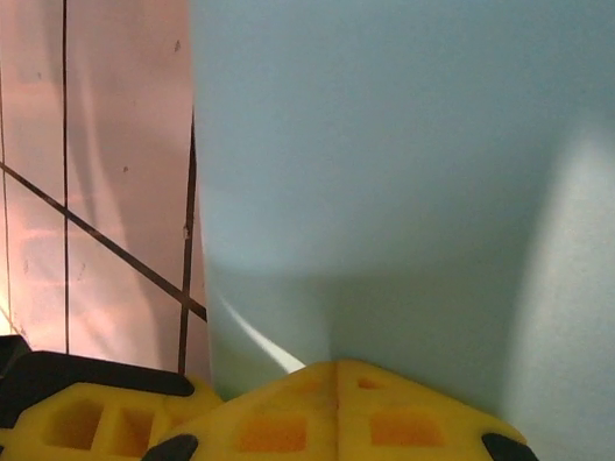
distance camera to the spot at (66, 175):
199 millimeters
line length the spot at (370, 218) to the spot at (566, 459):
49 millimeters
the spot at (115, 45) camera distance:
154 millimeters
